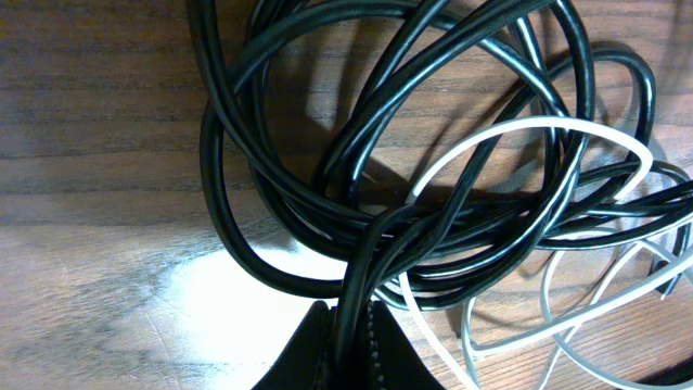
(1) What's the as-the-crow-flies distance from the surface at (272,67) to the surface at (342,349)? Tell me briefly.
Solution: About 6.7 cm.
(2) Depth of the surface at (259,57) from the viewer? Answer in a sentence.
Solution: It's about 7.6 cm away.
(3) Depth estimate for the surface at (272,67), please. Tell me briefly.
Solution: About 8.4 cm.
